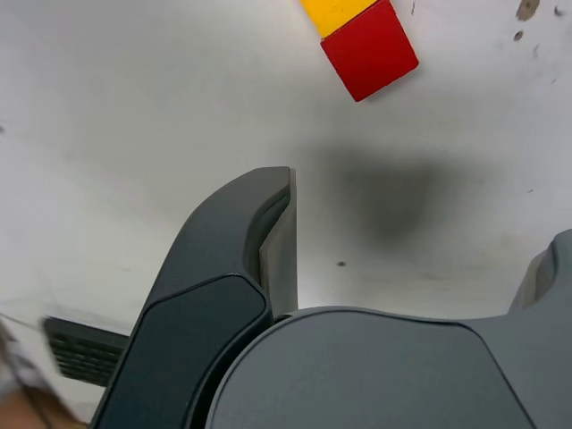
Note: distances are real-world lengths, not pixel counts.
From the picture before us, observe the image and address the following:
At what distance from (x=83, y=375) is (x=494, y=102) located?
62.9 centimetres

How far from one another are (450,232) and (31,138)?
1.167ft

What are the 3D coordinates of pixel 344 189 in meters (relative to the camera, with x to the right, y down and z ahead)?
(0.048, -0.020, 0.272)

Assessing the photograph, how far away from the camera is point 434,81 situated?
0.213m

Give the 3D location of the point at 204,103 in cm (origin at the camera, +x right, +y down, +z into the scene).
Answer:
(-5.7, -8.1, 25.1)

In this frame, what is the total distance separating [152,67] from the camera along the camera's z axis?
243 millimetres

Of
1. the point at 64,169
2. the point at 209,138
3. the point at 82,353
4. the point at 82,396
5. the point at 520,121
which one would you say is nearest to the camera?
the point at 520,121

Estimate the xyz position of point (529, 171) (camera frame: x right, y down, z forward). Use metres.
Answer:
(0.170, -0.030, 0.238)

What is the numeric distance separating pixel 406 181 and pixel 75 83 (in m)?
0.256

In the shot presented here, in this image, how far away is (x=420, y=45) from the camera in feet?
0.661

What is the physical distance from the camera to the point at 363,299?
35.0 cm

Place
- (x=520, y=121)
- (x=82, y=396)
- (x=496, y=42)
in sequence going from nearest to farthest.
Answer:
(x=496, y=42)
(x=520, y=121)
(x=82, y=396)

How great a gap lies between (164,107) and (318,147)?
11.8cm

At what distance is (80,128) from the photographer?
0.278 meters

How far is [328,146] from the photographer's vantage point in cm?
25.2

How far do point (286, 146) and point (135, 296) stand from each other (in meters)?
0.269

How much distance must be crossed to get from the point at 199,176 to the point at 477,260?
0.807 ft

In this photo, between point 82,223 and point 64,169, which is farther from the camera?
point 82,223

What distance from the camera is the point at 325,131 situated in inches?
9.68

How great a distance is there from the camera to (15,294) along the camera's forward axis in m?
0.431

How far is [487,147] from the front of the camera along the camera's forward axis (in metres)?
0.233

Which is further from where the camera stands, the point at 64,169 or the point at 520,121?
the point at 64,169
